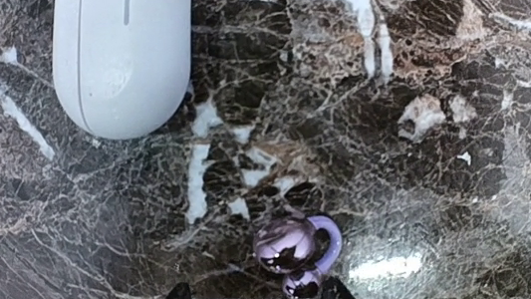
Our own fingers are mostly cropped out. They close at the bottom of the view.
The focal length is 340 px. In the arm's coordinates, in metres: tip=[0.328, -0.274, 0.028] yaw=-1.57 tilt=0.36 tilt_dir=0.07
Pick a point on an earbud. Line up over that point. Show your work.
Earbud: at (284, 246)
Spot straight below the gripper: (259, 277)
Offset right in the image ~ 0.008 m
Offset up in the image ~ 0.018 m
Image right, in the arm's axes = (cos(yaw), sin(yaw)) = (cos(-1.57), sin(-1.57)) = (0.001, -1.000)
Image up, in the arm's axes = (-sin(yaw), cos(yaw)) = (1.000, 0.001)
Move = offset right * image right + offset up * image up = 0.008 * (0.001, -1.000) + 0.018 * (1.000, 0.001) = (0.018, -0.008) m
Goal = tip + move = (0.328, -0.274) + (0.018, -0.008) = (0.346, -0.282) m
Distance to move = sqrt(0.018**2 + (-0.008)**2) = 0.01970 m
Lined up already (within 0.02 m)? 0.01970 < 0.02, so yes
